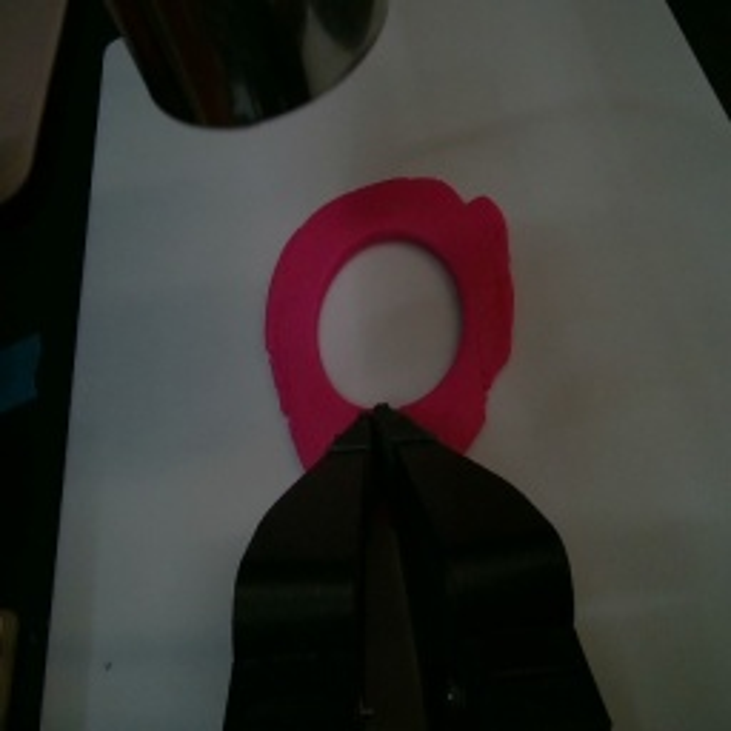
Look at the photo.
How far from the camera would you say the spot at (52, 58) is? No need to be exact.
9in

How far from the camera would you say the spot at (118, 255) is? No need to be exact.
7in

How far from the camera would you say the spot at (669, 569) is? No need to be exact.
5in

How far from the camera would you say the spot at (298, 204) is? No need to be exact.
7in

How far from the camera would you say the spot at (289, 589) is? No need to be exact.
3in

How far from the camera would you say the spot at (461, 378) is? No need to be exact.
6in

